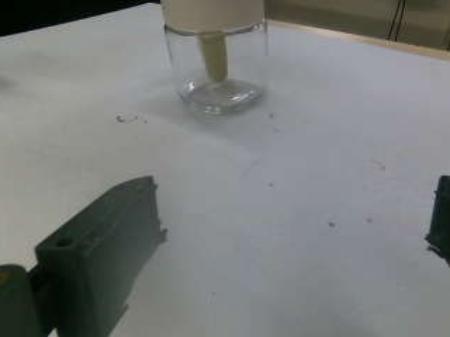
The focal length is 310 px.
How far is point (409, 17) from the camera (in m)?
1.307
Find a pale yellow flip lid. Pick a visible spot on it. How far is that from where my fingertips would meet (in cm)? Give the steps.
Where the fingertips would meet: at (290, 191), depth ≈ 11.2 cm
Pale yellow flip lid: at (191, 16), depth ≈ 21.5 cm
Forward = object depth - fingertip depth = 21.5 - 11.2 = 10.3 cm
Right of the fingertips ≈ -6.1 cm
Down from the fingertips ≈ -11.7 cm
Distance = √(forward² + right² + down²) = √(10.3² + (-6.1)² + (-11.7)²) = 16.7 cm
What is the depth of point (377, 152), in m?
0.221
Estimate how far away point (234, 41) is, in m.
0.229
